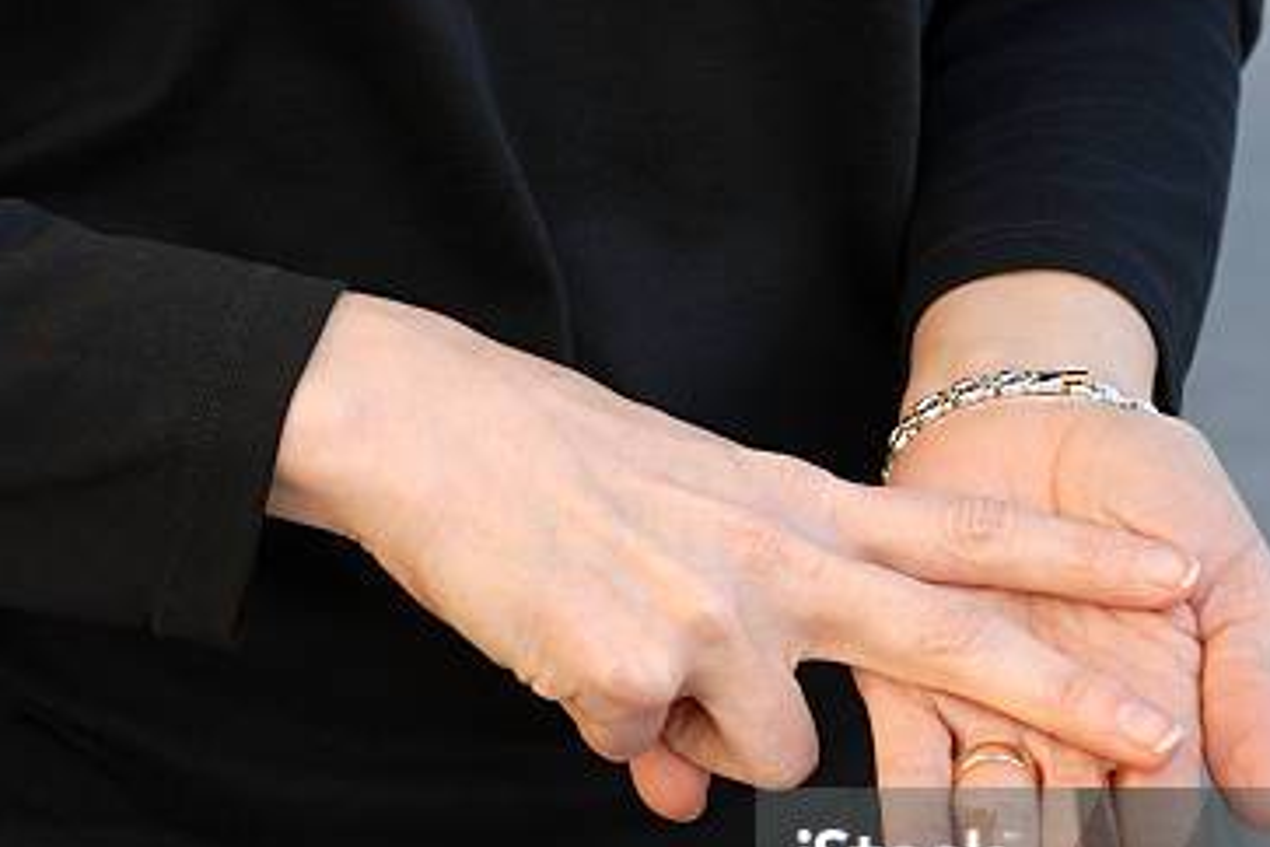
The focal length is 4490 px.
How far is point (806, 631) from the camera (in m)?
0.980
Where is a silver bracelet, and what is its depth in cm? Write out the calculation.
Position in the image: (1005, 393)
Edges: (893, 425), (1156, 407)
Span in pixels = √((1156 − 893)² + (425 − 407)²) = 264 px
Real span ≈ 6.3 cm
Distance from the camera = focal length × real span / span in pixels = 4490 × 6.3 / 264 = 107.1 cm
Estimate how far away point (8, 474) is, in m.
0.964
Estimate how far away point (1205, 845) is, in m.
1.012
